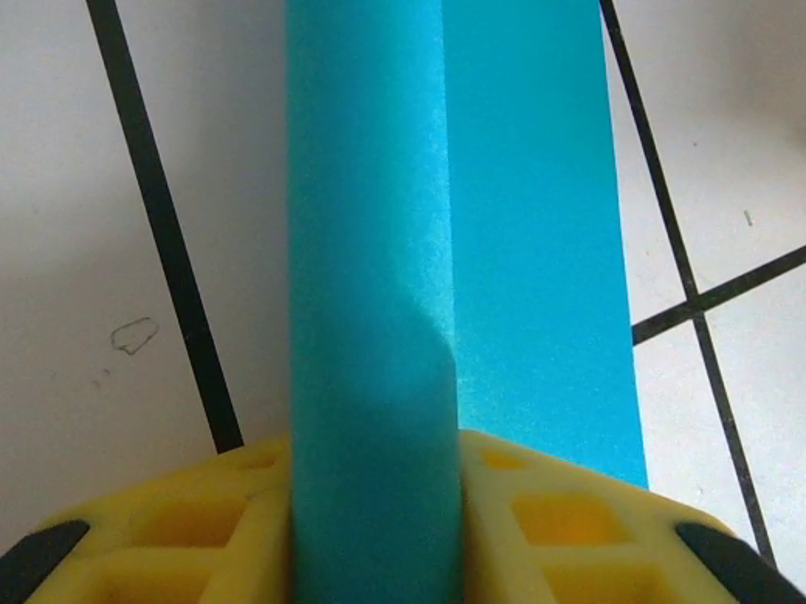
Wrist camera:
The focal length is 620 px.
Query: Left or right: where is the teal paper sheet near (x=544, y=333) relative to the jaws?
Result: right
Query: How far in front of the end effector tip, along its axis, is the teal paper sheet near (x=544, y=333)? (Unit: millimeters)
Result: 25
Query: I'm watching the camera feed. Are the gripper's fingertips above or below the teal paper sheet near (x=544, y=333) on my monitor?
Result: below
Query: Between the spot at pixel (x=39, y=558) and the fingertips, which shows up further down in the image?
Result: the spot at pixel (x=39, y=558)
